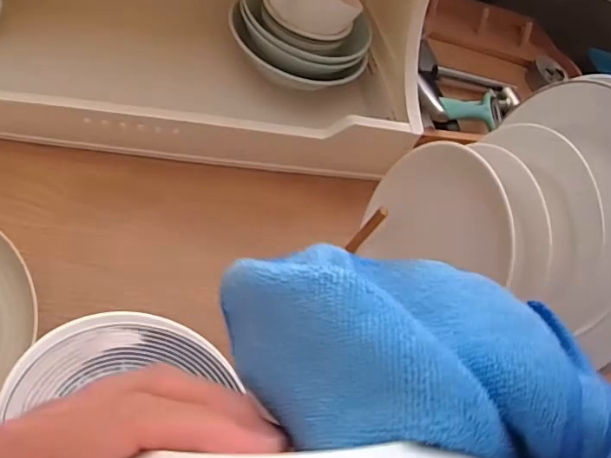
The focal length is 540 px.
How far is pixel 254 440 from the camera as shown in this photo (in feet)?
0.484

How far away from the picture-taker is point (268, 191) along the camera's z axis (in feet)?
1.596

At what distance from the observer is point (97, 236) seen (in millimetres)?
406

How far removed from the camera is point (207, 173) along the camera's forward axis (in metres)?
0.475

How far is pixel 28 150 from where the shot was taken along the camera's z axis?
0.423 meters

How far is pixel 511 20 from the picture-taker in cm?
82.0

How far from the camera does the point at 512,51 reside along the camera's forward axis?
2.550 feet

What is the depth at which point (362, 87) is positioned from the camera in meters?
0.599
